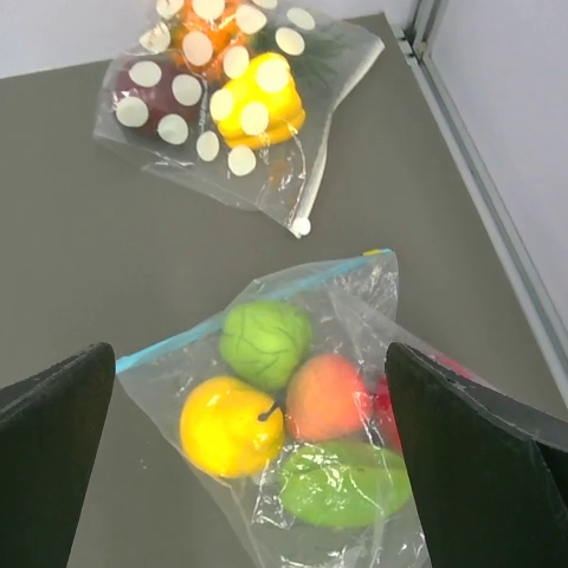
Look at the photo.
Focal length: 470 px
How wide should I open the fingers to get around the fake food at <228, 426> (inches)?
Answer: approximately 3.0 inches
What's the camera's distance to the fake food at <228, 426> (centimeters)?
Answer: approximately 31.7 centimeters
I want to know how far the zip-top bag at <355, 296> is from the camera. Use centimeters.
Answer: approximately 41.9 centimeters
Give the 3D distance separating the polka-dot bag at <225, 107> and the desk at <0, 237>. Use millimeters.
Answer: approximately 255 millimeters
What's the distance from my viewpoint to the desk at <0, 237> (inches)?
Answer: approximately 17.9 inches
